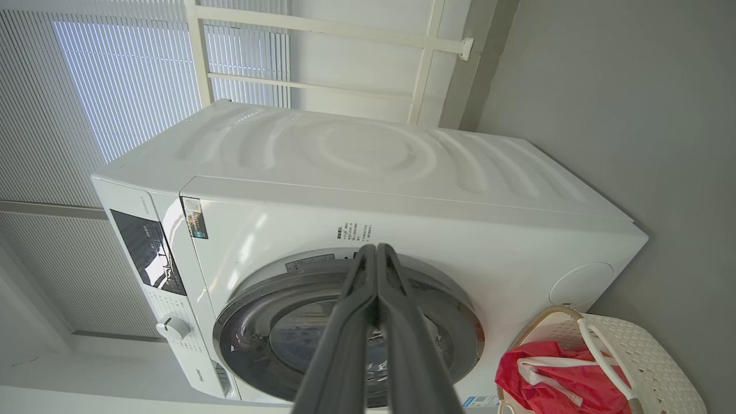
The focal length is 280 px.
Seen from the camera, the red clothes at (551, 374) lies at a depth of 17.8 in.
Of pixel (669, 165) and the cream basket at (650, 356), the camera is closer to the cream basket at (650, 356).
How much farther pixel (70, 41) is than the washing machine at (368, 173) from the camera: 22.6 in.
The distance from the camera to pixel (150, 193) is 14.5 in.
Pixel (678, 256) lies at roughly 15.5 in from the camera.
